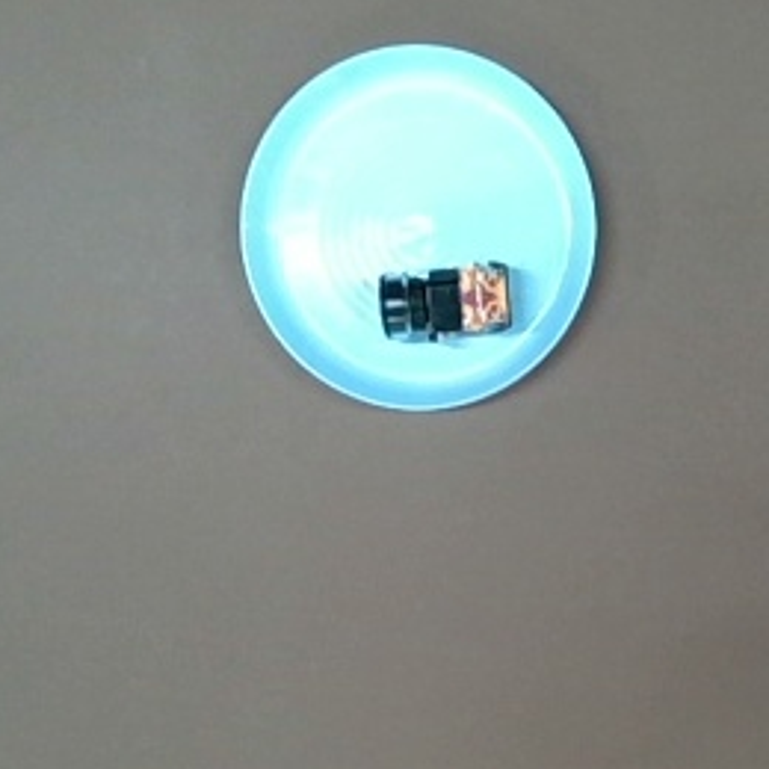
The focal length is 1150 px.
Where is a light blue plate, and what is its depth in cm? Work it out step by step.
Position in the image: (415, 161)
Edge pixels: (418, 45), (418, 409)
Size in the image = 409 - 45 = 364 px
Physical size ~ 18.6 cm
Distance = focal length * physical size / size in the image = 1150 * 18.6 / 364 = 58.8 cm
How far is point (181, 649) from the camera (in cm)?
64.7
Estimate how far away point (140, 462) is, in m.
0.633
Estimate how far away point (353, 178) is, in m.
0.601
